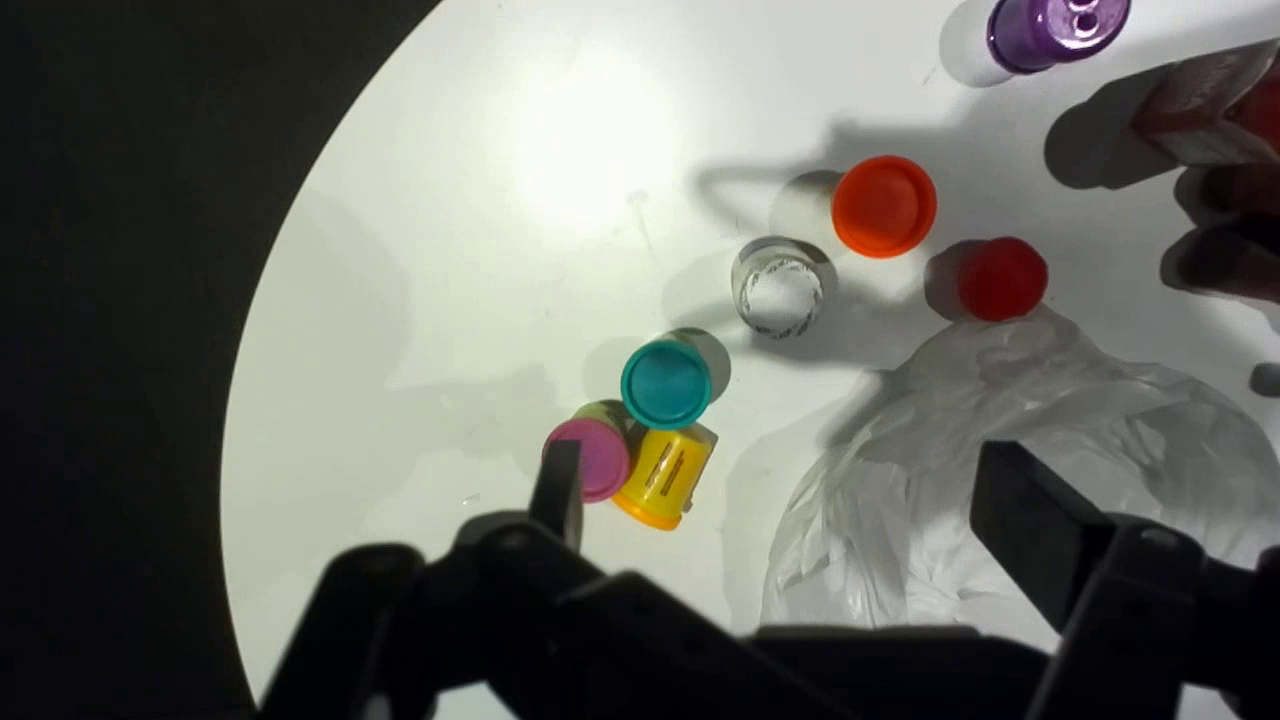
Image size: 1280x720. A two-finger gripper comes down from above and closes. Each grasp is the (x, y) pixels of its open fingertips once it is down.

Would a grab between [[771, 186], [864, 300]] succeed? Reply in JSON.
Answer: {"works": false, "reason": "slips"}

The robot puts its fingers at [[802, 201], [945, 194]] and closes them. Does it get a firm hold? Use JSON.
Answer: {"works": true}

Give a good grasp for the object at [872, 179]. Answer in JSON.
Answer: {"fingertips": [[850, 269], [897, 138]]}

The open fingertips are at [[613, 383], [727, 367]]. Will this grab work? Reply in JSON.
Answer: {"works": true}

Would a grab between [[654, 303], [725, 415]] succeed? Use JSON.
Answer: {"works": true}

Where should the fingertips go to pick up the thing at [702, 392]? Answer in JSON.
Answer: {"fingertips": [[613, 355], [727, 388]]}

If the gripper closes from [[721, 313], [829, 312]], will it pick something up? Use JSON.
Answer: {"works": true}

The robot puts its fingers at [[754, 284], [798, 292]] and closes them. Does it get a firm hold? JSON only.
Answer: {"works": false, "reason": "too_narrow"}

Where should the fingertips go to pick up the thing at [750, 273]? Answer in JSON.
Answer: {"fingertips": [[720, 312], [834, 267]]}

